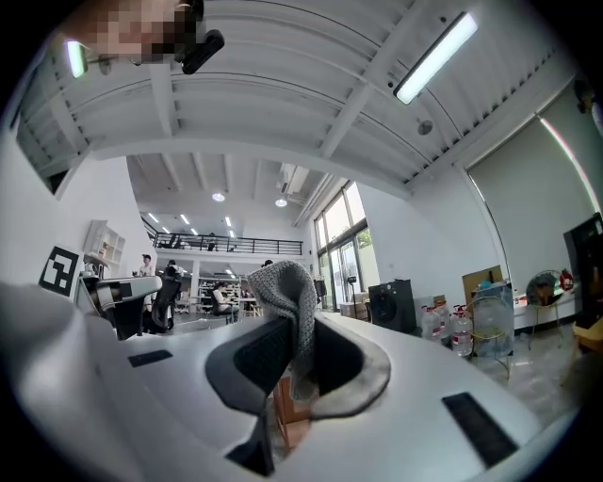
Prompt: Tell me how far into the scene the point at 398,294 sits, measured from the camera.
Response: Approximately 1.859 metres.

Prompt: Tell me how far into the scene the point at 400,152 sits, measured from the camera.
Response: Approximately 1.694 metres.

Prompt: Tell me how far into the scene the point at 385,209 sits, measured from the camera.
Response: Approximately 2.928 metres.

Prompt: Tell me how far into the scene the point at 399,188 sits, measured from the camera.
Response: Approximately 2.168 metres.

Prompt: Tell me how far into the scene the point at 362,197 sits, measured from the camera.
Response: Approximately 3.685 metres.

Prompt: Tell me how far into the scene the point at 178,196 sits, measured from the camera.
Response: Approximately 6.329 metres.

